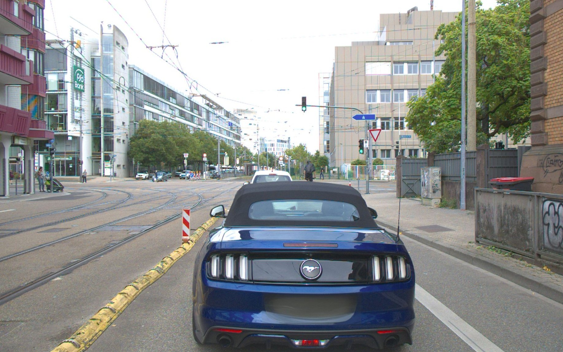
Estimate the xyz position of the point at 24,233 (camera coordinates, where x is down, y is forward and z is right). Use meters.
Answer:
(1.34, 12.41, -6.35)

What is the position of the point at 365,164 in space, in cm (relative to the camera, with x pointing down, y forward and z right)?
(-158, 7380, 1253)

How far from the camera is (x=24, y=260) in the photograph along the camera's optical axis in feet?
28.3

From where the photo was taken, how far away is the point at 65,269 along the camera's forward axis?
25.5ft

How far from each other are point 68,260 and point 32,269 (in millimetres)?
835

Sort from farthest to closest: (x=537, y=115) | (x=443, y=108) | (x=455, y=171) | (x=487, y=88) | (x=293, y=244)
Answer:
(x=487, y=88) → (x=443, y=108) → (x=455, y=171) → (x=537, y=115) → (x=293, y=244)

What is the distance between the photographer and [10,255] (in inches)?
363

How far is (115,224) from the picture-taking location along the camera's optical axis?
1417 cm

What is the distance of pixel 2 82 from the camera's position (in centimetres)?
2791

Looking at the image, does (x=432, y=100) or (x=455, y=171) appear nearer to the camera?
(x=455, y=171)

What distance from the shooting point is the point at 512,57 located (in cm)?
2436

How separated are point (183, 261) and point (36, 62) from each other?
93.4ft

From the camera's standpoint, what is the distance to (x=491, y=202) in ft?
29.7

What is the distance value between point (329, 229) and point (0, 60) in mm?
25988

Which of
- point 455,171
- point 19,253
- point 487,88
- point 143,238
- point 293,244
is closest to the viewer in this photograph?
point 293,244

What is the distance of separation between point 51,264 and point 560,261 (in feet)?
25.5

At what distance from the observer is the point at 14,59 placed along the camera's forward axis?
26.3 metres

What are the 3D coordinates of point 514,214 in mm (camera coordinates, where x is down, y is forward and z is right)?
(606, 8235, 3888)

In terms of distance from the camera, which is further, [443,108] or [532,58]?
[443,108]

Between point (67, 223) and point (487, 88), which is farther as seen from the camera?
point (487, 88)

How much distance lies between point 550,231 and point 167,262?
19.0 feet

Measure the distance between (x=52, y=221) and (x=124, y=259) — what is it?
308 inches

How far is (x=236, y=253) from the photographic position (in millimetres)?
3701
